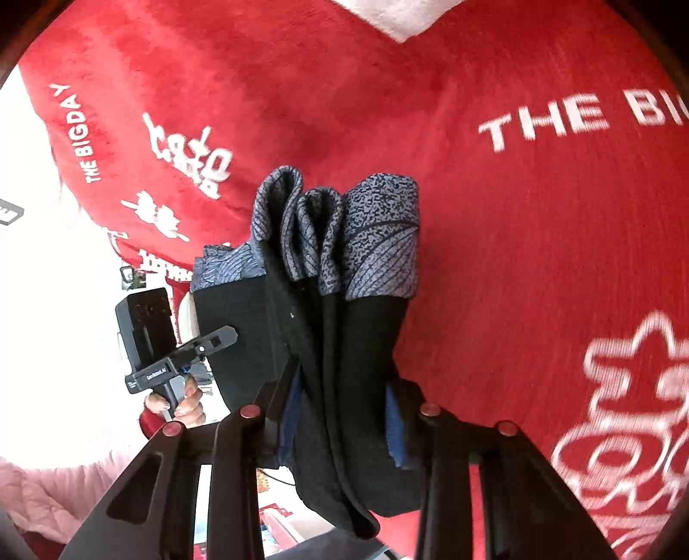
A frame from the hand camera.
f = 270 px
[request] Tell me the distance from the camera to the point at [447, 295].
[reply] 6.5 inches.
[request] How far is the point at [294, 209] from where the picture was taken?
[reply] 4.2 inches.
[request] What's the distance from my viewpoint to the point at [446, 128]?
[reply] 6.3 inches.
